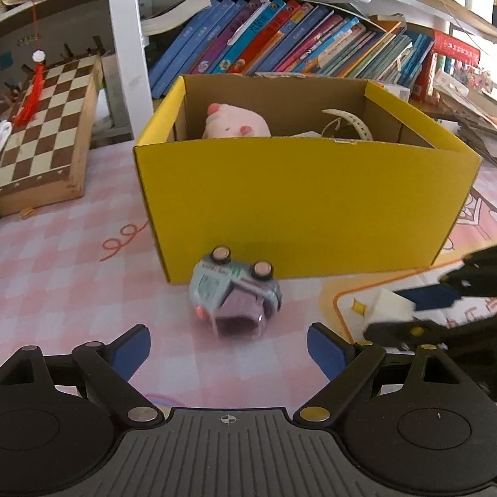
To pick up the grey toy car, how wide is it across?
5.9 cm
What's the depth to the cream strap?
26.8 cm
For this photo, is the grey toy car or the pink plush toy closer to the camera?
The grey toy car
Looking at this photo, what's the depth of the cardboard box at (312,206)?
17.7 cm
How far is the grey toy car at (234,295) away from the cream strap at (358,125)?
23.0 cm
